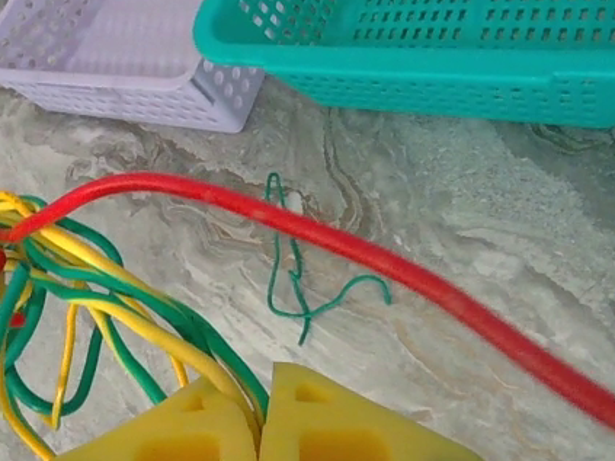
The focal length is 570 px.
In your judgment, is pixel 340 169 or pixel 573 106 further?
pixel 340 169

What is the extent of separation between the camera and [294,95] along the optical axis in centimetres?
41.4

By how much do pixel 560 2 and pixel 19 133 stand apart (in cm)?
47.4

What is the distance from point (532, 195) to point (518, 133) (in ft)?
0.134

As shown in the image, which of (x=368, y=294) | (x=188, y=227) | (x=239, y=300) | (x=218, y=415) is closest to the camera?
(x=218, y=415)

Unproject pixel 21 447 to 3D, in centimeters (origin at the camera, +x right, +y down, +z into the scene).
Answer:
(-19.8, 15.0, 38.6)

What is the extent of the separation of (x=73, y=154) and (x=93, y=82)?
12.4 cm

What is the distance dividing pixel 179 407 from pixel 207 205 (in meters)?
0.333

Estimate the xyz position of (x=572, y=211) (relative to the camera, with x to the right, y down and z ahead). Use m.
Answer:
(0.139, -0.011, 0.312)

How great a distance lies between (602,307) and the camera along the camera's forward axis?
29.0 cm

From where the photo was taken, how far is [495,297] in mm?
309

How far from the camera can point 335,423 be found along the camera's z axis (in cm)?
7.6

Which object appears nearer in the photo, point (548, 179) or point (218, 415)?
point (218, 415)

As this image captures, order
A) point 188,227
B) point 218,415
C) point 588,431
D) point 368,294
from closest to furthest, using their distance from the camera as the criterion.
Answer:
point 218,415 → point 588,431 → point 368,294 → point 188,227

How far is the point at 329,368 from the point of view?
328 mm

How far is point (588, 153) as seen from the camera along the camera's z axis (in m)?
0.320

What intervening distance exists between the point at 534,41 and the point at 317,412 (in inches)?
13.28

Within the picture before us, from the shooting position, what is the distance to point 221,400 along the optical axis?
8.2 centimetres

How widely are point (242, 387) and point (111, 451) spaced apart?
0.079ft

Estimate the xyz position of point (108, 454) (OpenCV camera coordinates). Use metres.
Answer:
(-0.024, 0.026, 0.067)

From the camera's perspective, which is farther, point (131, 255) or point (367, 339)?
point (131, 255)

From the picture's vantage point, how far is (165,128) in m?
0.452

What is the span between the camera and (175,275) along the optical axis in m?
0.393
